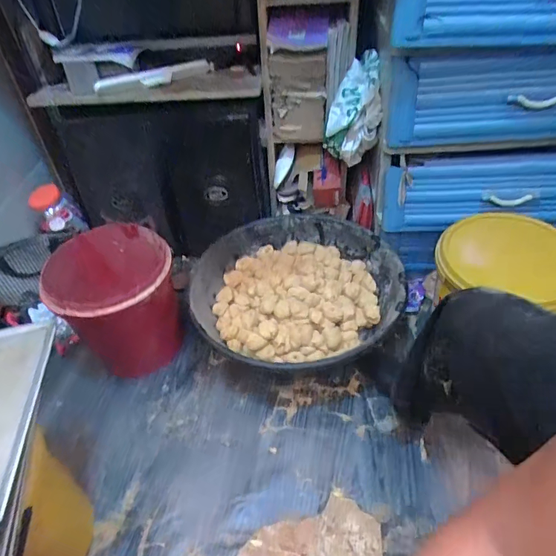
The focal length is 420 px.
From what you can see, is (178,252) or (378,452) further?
(178,252)

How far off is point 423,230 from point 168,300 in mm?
684

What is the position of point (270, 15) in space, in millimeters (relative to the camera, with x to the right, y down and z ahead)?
(-19, -651, 1032)

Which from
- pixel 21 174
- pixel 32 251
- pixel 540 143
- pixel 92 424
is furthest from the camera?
pixel 21 174

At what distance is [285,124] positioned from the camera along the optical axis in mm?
1137

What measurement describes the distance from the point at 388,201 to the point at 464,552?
89.3cm

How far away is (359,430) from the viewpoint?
93.7 cm

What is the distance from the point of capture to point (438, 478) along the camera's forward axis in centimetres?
85.1

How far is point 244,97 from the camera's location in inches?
40.28

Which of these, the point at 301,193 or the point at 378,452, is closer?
the point at 378,452

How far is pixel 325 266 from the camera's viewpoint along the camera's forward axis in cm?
119.2

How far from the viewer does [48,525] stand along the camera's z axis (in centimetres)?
84.1

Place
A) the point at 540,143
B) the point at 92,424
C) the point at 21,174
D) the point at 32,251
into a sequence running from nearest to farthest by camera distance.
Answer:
the point at 540,143 → the point at 92,424 → the point at 32,251 → the point at 21,174

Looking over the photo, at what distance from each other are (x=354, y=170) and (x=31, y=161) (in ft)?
3.214

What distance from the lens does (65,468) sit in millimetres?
929

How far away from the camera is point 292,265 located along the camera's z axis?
1203mm

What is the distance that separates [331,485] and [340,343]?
328 mm

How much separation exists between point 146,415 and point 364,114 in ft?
2.918

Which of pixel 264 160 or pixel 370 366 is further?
pixel 264 160

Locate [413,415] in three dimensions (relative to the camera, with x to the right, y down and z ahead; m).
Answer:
(0.303, 0.306, 0.930)

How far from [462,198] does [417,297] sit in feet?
0.982

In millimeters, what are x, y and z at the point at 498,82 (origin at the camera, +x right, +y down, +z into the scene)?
(398, -352, 752)

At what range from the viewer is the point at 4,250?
1.110 meters
